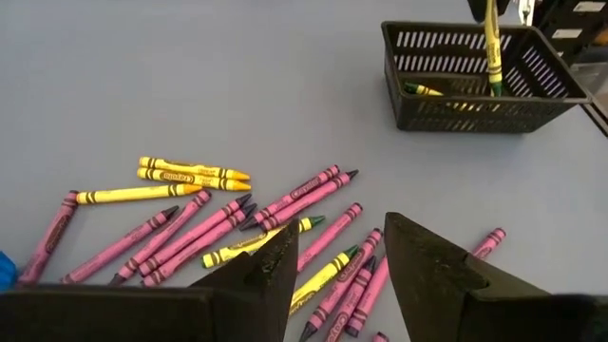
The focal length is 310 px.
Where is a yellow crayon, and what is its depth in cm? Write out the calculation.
Location: (153, 162)
Endpoints: (140, 161), (249, 176)
Span in the image = sqrt((249 - 140)^2 + (176 - 161)^2) = 110 px
Physical span: about 9.2 cm
Distance = focal length * physical span / span in the image = 310 * 9.2 / 110 = 25.9 cm
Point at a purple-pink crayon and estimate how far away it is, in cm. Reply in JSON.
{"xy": [39, 259], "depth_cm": 20.4}
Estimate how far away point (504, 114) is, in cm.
25.7
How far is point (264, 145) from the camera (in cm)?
27.3
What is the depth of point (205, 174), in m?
0.248
